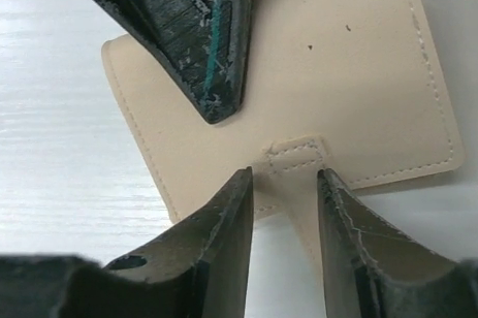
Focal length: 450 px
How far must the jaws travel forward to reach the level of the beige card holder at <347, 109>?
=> 13 mm.
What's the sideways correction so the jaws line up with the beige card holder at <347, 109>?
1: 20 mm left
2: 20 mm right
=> 2
